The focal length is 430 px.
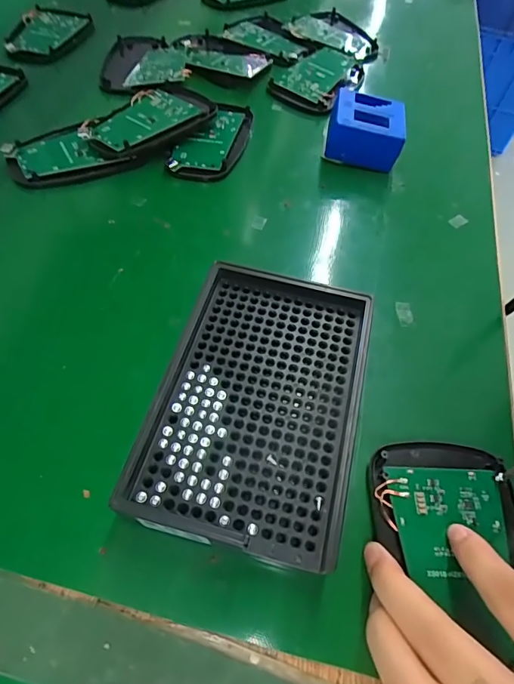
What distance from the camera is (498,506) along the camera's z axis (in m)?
0.192

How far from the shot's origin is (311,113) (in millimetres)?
369

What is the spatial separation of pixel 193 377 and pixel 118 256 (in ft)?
0.353

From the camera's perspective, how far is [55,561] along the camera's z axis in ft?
0.579

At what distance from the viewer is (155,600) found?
0.567 feet

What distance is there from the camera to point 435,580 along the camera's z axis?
0.176m

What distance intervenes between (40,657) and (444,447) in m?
0.189

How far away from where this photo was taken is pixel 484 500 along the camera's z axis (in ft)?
0.633

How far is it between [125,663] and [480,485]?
6.43 inches

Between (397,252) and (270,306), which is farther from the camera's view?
(397,252)

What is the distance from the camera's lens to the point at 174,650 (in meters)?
0.163

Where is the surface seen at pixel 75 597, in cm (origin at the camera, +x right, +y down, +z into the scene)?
(-7.2, 10.2, 17.2)

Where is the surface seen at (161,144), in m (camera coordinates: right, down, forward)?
(-0.070, -0.144, 0.315)

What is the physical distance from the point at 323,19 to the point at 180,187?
300 millimetres

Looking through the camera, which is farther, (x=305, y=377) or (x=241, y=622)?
(x=305, y=377)

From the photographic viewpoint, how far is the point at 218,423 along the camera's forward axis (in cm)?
19.9

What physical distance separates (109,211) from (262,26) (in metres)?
0.295

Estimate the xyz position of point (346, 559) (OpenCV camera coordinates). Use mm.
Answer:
(38, 92, 182)

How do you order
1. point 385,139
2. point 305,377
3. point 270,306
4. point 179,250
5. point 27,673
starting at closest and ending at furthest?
1. point 27,673
2. point 305,377
3. point 270,306
4. point 179,250
5. point 385,139

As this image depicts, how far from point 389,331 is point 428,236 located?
91mm

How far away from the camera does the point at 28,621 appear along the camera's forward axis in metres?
0.166

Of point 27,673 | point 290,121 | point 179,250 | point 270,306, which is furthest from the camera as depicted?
point 290,121
